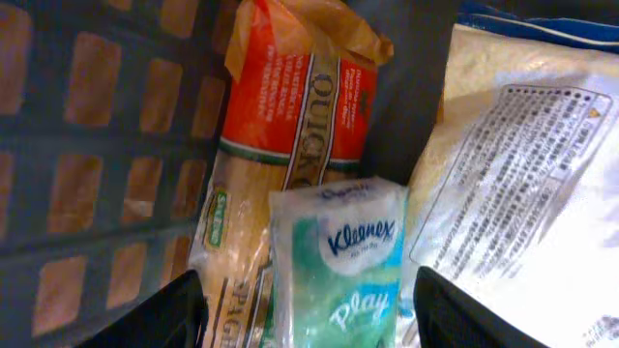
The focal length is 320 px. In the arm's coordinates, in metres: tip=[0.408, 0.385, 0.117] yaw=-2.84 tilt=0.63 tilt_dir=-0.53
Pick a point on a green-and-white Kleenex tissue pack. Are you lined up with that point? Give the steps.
Green-and-white Kleenex tissue pack: pixel (334, 262)
Spot straight below the gripper: (335, 266)
Error right in the picture ~ 0.000 m
Error up in the picture ~ 0.002 m
Picture right, in the arm's axes = (cos(yaw), sin(yaw)) = (cos(-2.84), sin(-2.84)) = (-0.955, -0.297)
Picture up, in the arm's axes = (-sin(yaw), cos(yaw)) = (0.297, -0.955)
Move = error right * picture right + error up * picture up = 0.000 * (-0.955, -0.297) + 0.002 * (0.297, -0.955) = (0.001, -0.002) m
New position = tip + move = (0.408, 0.385) + (0.001, -0.002) = (0.409, 0.383) m
Length of the move = sqrt(0.001**2 + (-0.002)**2) = 0.002 m
Lined up (within 0.02 m)? 0.002 < 0.02, so yes
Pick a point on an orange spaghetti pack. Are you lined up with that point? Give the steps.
Orange spaghetti pack: pixel (290, 107)
Spot straight below the gripper: (335, 266)
Error right in the picture ~ -0.025 m
Error up in the picture ~ 0.062 m
Picture right, in the arm's axes = (cos(yaw), sin(yaw)) = (cos(-2.84), sin(-2.84)) = (-0.955, -0.297)
Picture up, in the arm's axes = (-sin(yaw), cos(yaw)) = (0.297, -0.955)
Move = error right * picture right + error up * picture up = -0.025 * (-0.955, -0.297) + 0.062 * (0.297, -0.955) = (0.042, -0.052) m
New position = tip + move = (0.408, 0.385) + (0.042, -0.052) = (0.450, 0.333) m
Length of the move = sqrt(0.042**2 + (-0.052)**2) = 0.067 m
Lined up (within 0.02 m)? 0.067 >= 0.02, so no
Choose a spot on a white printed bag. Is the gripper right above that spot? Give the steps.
White printed bag: pixel (522, 174)
Spot straight below the gripper: (335, 266)
Error right in the picture ~ 0.062 m
Error up in the picture ~ 0.035 m
Picture right, in the arm's axes = (cos(yaw), sin(yaw)) = (cos(-2.84), sin(-2.84)) = (-0.955, -0.297)
Picture up, in the arm's axes = (-sin(yaw), cos(yaw)) = (0.297, -0.955)
Move = error right * picture right + error up * picture up = 0.062 * (-0.955, -0.297) + 0.035 * (0.297, -0.955) = (-0.049, -0.052) m
New position = tip + move = (0.408, 0.385) + (-0.049, -0.052) = (0.359, 0.333) m
Length of the move = sqrt((-0.049)**2 + (-0.052)**2) = 0.071 m
Lined up (within 0.02 m)? 0.071 >= 0.02, so no
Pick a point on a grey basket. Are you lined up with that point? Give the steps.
Grey basket: pixel (87, 145)
Spot straight below the gripper: (335, 266)
Error right in the picture ~ -0.070 m
Error up in the picture ~ 0.044 m
Picture right, in the arm's axes = (cos(yaw), sin(yaw)) = (cos(-2.84), sin(-2.84)) = (-0.955, -0.297)
Picture up, in the arm's axes = (-sin(yaw), cos(yaw)) = (0.297, -0.955)
Move = error right * picture right + error up * picture up = -0.070 * (-0.955, -0.297) + 0.044 * (0.297, -0.955) = (0.080, -0.021) m
New position = tip + move = (0.408, 0.385) + (0.080, -0.021) = (0.488, 0.364) m
Length of the move = sqrt(0.080**2 + (-0.021)**2) = 0.083 m
Lined up (within 0.02 m)? 0.083 >= 0.02, so no
